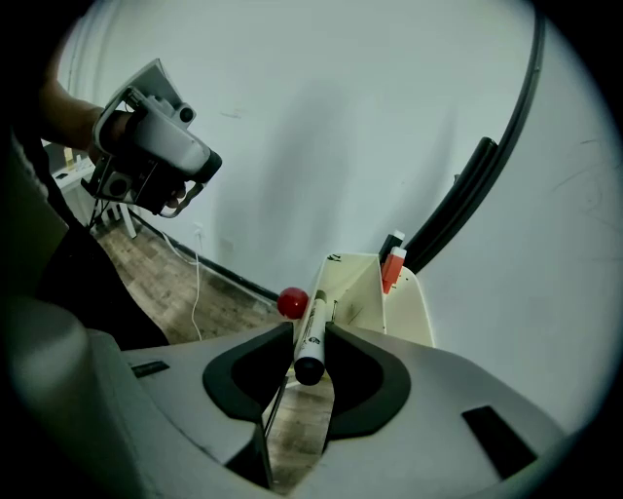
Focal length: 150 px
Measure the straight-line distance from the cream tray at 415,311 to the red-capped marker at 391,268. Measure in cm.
5.3

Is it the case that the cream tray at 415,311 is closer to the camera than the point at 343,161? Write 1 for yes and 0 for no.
1

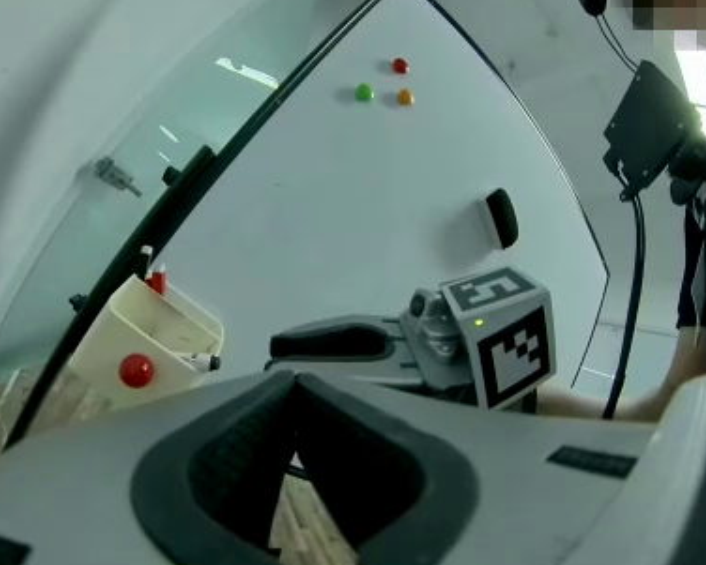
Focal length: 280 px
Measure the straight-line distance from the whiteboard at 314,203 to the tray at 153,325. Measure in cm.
24.4

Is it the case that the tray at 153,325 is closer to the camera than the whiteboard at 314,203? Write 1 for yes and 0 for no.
1

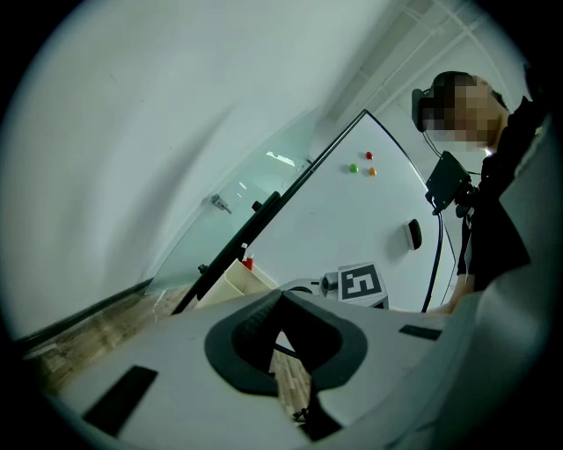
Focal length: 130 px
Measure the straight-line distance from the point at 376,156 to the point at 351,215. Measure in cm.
25.6

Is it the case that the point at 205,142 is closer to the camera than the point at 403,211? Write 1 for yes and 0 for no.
0

